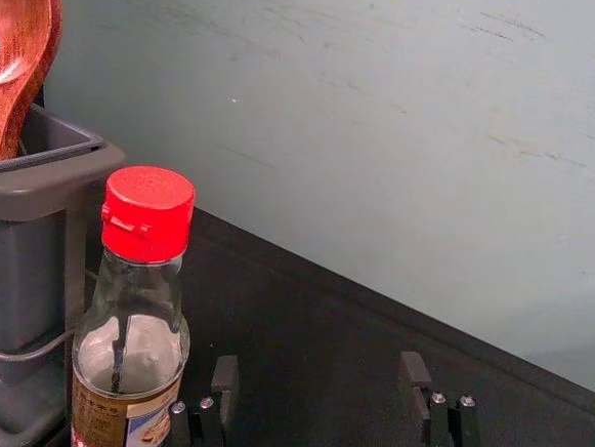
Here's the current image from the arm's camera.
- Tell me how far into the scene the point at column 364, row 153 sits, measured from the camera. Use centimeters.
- approx. 67.0 centimetres
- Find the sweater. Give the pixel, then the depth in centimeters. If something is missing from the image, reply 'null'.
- null
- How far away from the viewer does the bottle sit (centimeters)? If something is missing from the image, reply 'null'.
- approx. 15.5 centimetres
